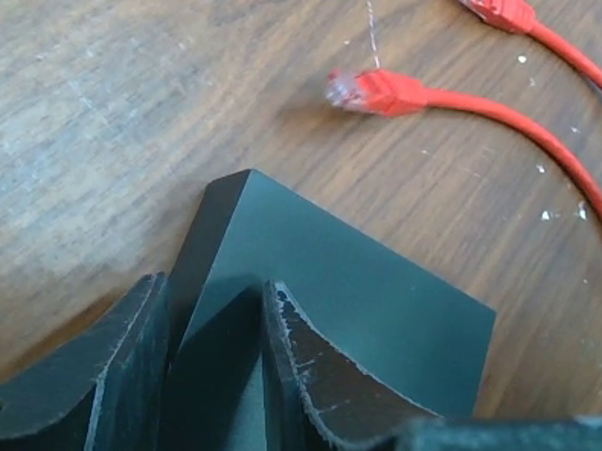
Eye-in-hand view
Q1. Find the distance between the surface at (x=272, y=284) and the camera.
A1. 139 mm

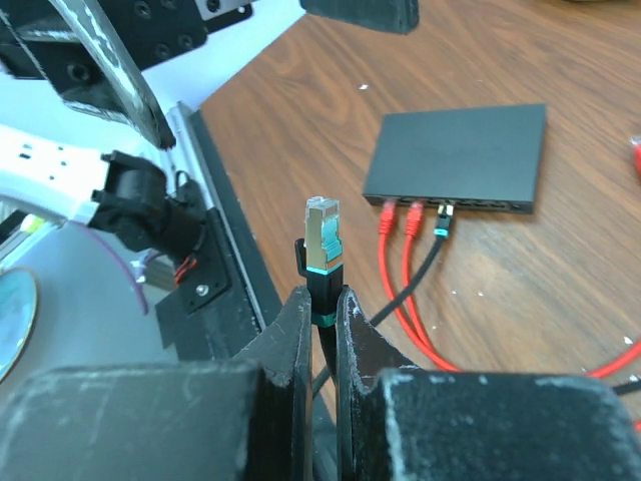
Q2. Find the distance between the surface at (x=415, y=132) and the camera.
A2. 401 mm

